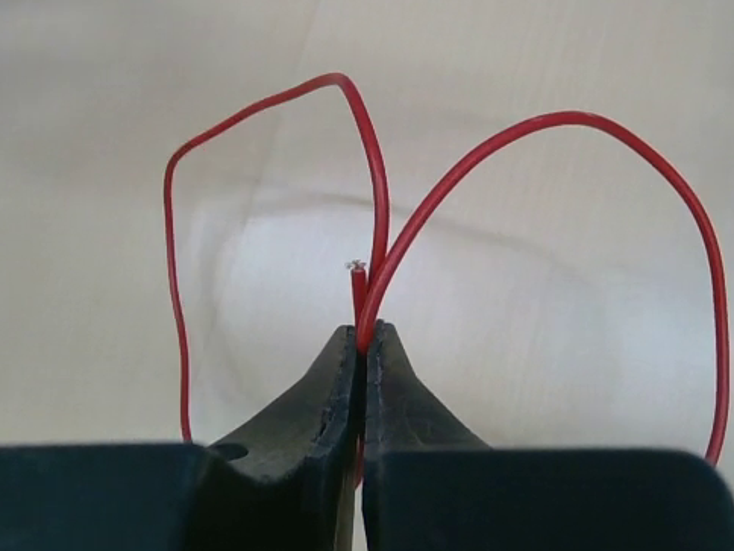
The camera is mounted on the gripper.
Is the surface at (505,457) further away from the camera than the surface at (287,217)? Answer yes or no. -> no
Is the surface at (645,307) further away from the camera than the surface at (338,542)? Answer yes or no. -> yes
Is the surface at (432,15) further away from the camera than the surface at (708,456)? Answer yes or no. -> yes
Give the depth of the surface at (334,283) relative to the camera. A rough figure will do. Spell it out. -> twenty-seven centimetres
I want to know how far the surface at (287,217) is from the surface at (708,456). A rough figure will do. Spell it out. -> twenty centimetres
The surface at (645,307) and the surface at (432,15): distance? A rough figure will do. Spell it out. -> seventeen centimetres
